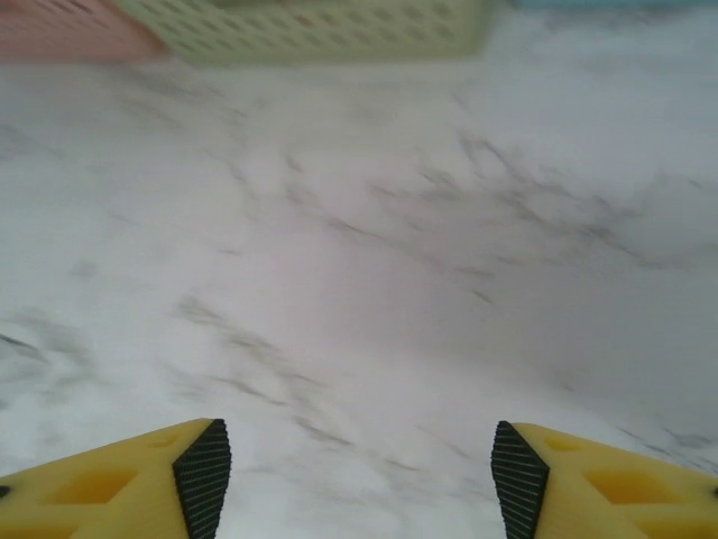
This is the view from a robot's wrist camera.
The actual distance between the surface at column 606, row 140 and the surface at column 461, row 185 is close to 7 centimetres.
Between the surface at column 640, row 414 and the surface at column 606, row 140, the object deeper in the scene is the surface at column 606, row 140.
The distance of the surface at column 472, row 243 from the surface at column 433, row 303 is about 4 centimetres.
